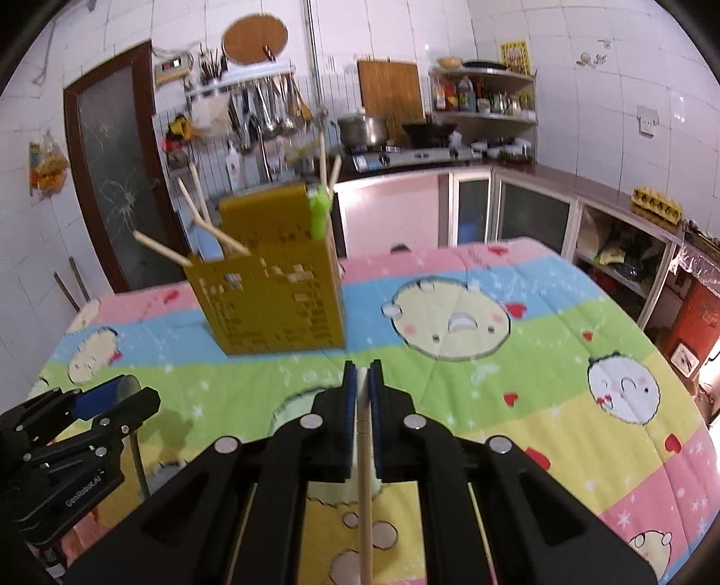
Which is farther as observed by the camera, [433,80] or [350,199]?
[433,80]

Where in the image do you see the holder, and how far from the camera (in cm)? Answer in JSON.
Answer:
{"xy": [270, 292], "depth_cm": 26.0}

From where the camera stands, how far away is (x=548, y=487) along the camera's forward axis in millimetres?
45

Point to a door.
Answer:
(115, 180)

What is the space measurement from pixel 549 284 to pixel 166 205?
67.78 inches

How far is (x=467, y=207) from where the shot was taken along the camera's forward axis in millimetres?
1386

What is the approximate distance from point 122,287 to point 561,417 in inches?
80.70

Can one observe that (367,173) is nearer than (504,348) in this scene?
No

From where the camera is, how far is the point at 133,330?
0.357m

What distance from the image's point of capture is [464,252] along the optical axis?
429mm

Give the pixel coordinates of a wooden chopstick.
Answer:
(366, 494)

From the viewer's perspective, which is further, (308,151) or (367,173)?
(308,151)

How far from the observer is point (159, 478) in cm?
16.7

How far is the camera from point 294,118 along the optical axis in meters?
1.249

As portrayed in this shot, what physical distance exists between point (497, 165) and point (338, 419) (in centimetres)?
166.7

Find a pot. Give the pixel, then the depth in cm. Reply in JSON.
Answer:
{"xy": [362, 128], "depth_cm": 113.5}

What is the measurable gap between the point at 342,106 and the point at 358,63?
329 mm

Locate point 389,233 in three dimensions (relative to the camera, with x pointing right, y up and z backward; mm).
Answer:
(138, 305, -1338)

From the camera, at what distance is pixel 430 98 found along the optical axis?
4.982 feet

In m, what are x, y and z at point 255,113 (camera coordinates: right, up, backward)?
(-0.545, 0.944, -1.139)

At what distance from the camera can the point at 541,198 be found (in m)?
1.102
